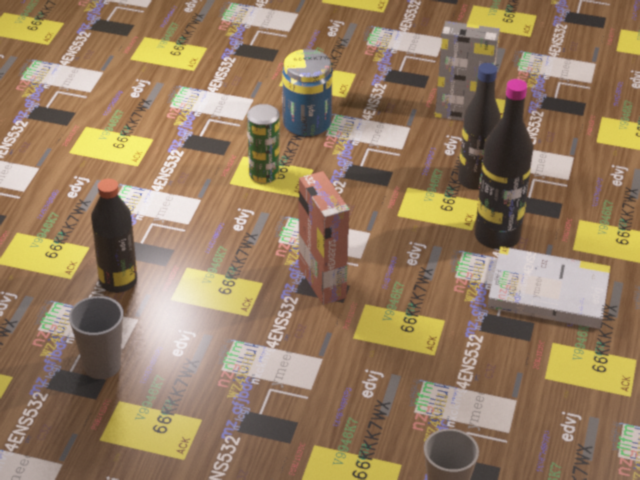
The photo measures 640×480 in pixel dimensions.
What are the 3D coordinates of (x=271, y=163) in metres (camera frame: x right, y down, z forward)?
(-0.081, -0.128, 2.416)

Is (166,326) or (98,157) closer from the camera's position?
(166,326)

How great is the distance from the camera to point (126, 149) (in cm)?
250.9

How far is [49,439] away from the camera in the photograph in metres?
2.025

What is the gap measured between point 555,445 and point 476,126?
58.0 cm

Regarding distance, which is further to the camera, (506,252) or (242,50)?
(242,50)

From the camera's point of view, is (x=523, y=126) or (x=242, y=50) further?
(x=242, y=50)

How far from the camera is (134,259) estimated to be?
2.229m

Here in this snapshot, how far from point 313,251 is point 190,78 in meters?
0.607

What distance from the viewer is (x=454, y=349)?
2.166 m

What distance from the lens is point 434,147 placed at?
2526 millimetres

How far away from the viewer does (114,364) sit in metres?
2.100

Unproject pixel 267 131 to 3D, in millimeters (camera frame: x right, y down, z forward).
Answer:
(-86, -179, 2367)

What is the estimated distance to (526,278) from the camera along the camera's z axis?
225.0 centimetres

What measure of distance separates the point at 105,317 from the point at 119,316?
36mm

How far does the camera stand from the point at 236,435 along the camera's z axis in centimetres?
203.6

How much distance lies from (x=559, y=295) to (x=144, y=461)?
69.0cm
